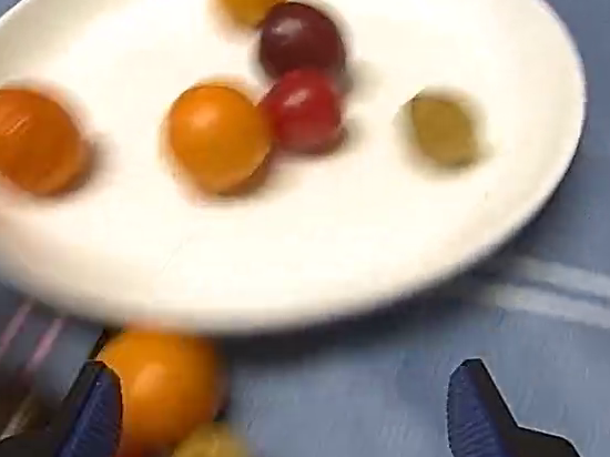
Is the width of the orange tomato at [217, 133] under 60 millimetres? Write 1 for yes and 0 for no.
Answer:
1
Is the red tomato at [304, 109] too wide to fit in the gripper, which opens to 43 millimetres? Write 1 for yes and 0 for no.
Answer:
0
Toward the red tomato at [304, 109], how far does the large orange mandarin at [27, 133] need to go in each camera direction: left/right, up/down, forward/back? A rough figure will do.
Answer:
right by 98 millimetres, up by 9 millimetres, forward by 13 millimetres
